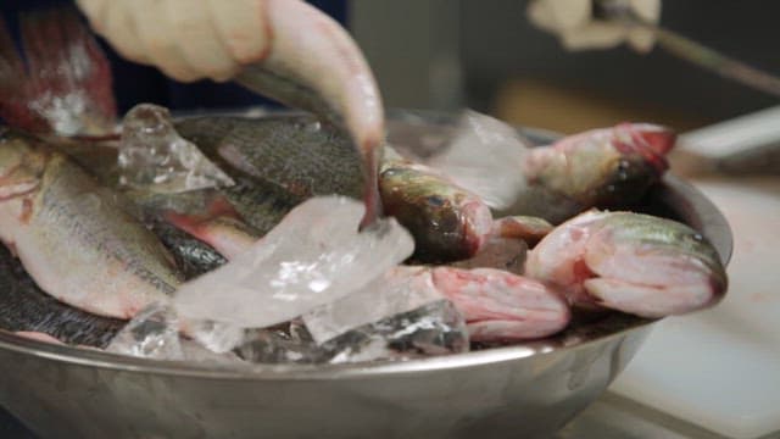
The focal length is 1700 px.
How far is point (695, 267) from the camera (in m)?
0.845
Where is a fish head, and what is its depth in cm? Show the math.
Pixel: (630, 265)
Opposite edges: (530, 253), (725, 277)
Size in the image = √((725 - 530)² + (277 - 253)²) = 196 px
Actual size ≈ 10.0 cm
Depth = focal length · actual size / size in the image = 1700 · 10.0 / 196 = 86.7 cm
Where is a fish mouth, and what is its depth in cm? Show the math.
Pixel: (645, 143)
Opposite edges: (614, 131), (668, 151)
Size in the image = √((668 - 614)² + (151 - 131)²) = 58 px
Actual size ≈ 3.7 cm
Depth = focal length · actual size / size in the image = 1700 · 3.7 / 58 = 108.4 cm
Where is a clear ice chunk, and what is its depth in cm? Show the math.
Pixel: (297, 267)
Opposite edges: (180, 314), (400, 226)
Size in the image = √((400 - 180)² + (314 - 226)²) = 237 px
Actual size ≈ 12.2 cm
Depth = focal length · actual size / size in the image = 1700 · 12.2 / 237 = 87.5 cm
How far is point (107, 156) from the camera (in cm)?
108.9
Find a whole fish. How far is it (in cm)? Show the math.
Pixel: (339, 174)
Opposite edges: (178, 123), (490, 228)
Size in the image = √((490 - 178)² + (228 - 123)²) = 329 px
Actual size ≈ 19.6 cm
Depth = focal length · actual size / size in the image = 1700 · 19.6 / 329 = 101.3 cm
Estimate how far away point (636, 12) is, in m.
1.257
